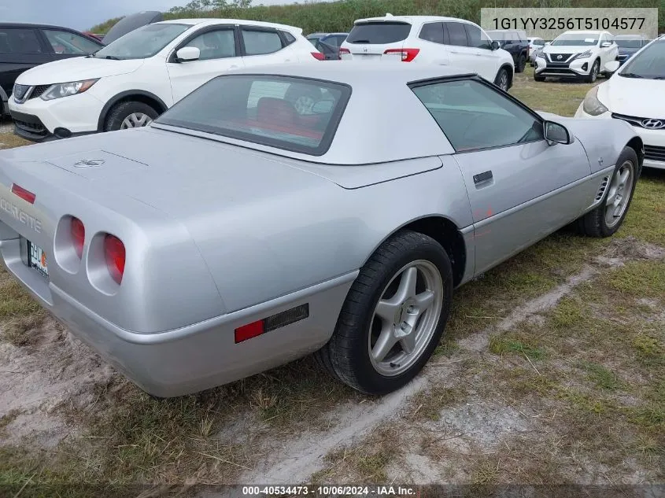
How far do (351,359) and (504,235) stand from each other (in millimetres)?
1214

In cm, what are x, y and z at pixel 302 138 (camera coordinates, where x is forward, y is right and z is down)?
(252, -13, -48)

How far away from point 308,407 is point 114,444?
2.56 ft

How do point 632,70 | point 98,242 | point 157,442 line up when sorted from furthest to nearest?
1. point 632,70
2. point 157,442
3. point 98,242

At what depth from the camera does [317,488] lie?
2031 mm

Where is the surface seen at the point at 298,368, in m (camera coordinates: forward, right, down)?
(2.69, -0.16, 0.56)

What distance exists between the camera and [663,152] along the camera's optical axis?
5434 millimetres

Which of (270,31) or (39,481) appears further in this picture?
(270,31)

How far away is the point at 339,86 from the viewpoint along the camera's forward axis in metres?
2.68

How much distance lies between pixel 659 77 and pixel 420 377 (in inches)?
202

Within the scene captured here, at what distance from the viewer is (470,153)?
282cm

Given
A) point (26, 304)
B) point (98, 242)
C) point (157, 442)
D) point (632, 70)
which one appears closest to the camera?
point (98, 242)

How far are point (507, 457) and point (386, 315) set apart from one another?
2.34 ft

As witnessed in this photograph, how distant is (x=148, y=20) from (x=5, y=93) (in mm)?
6707

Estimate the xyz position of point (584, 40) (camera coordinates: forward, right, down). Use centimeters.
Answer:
(1725, 758, -628)

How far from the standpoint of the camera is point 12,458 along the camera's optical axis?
2.13 meters

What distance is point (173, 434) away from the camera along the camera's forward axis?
225cm

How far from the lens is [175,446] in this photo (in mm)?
2195

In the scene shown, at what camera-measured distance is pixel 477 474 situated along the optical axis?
2.10 metres

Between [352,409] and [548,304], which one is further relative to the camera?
[548,304]

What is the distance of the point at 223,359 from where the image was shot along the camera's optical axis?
73.5 inches

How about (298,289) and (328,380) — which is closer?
(298,289)

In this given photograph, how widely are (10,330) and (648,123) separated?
18.2 ft
